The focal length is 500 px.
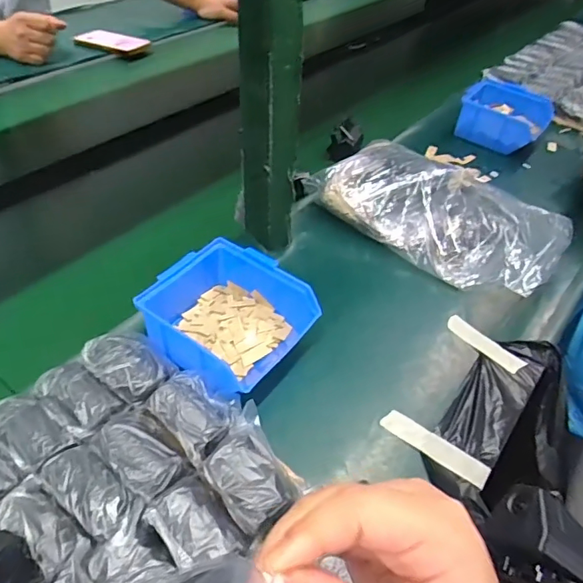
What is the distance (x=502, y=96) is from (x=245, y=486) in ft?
2.61

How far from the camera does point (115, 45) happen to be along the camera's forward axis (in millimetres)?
1127

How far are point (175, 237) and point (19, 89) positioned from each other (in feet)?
1.97

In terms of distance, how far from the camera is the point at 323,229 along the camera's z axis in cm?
65.4

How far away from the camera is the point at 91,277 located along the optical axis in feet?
1.86

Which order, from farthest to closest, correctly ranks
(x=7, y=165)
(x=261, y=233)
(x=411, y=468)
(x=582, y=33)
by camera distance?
(x=582, y=33)
(x=7, y=165)
(x=261, y=233)
(x=411, y=468)

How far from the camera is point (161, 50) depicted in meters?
1.12

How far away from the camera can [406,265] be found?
2.010ft

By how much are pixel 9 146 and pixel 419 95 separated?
2.899ft

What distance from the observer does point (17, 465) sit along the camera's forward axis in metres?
0.36

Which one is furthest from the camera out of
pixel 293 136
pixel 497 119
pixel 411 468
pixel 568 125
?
pixel 568 125

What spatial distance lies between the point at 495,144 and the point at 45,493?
79.2cm

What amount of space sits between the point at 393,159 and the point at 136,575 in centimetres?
54.3

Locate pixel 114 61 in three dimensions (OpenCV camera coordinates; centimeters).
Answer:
(-37.7, -48.9, 105.8)

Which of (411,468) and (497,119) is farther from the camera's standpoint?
(497,119)

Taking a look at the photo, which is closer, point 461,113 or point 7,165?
point 461,113

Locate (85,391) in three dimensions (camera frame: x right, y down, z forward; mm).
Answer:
(-168, 81, 405)

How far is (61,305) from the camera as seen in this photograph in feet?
1.76

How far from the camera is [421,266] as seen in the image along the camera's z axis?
0.61 meters

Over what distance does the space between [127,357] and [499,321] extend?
1.350 ft

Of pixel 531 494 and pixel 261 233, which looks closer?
pixel 531 494

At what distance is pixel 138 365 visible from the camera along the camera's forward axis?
425mm

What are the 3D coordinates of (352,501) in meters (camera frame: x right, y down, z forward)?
(0.022, 0.074, 0.175)
